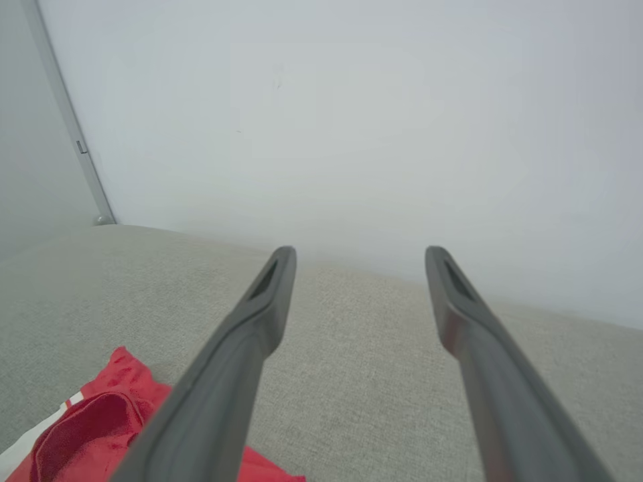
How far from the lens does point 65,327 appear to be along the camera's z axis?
40.8 cm

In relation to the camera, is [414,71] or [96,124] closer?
[414,71]

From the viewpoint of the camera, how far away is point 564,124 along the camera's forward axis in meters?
0.43

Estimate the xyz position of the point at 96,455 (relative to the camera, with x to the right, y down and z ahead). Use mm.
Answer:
(-151, 144, 227)

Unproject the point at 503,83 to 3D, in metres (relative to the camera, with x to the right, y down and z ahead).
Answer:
(0.268, -0.234, 0.452)

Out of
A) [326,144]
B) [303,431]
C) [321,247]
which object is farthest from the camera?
[321,247]

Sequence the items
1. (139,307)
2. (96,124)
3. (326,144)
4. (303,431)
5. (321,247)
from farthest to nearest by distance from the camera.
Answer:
1. (96,124)
2. (321,247)
3. (326,144)
4. (139,307)
5. (303,431)

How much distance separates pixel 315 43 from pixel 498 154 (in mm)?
363

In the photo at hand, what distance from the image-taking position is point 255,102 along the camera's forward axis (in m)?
0.67

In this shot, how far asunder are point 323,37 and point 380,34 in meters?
0.10

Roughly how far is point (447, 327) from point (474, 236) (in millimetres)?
549

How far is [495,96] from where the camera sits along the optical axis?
462 mm

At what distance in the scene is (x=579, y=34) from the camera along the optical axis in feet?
1.26

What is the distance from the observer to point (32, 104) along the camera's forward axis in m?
0.86

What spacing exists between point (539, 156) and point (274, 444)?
0.52 m

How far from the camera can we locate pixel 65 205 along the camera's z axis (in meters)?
0.98

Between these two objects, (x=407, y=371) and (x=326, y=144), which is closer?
(x=407, y=371)

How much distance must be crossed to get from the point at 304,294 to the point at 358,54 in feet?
1.32

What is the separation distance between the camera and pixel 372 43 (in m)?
0.52

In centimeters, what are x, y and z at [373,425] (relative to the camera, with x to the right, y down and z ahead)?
(4.3, 15.3, 26.7)

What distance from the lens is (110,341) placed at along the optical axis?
38.0cm

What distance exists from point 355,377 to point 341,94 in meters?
0.47
